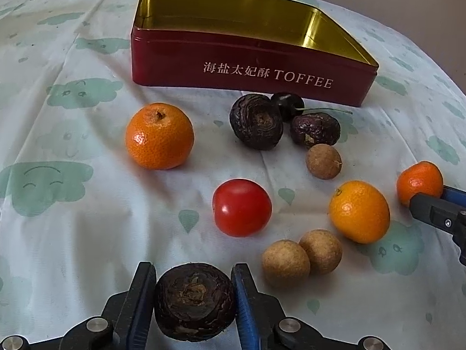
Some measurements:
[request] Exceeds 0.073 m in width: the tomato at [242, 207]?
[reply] nope
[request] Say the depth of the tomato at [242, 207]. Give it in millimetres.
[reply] around 137 mm
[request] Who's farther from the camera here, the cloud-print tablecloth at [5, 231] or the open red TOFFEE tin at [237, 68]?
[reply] the open red TOFFEE tin
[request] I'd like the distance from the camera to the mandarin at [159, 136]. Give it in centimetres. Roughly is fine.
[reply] around 15 cm
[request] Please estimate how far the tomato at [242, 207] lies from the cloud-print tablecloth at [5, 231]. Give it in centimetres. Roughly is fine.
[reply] around 13 cm
